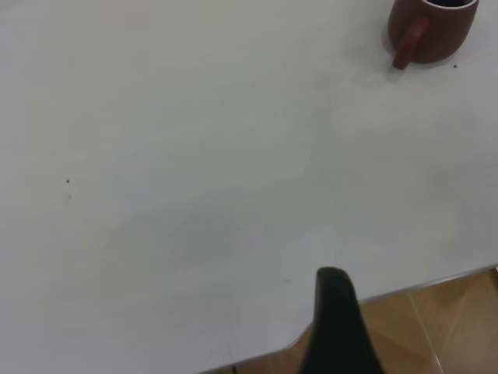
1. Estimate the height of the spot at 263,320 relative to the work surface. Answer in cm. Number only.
0.0
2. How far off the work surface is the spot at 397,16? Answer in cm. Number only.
5.5
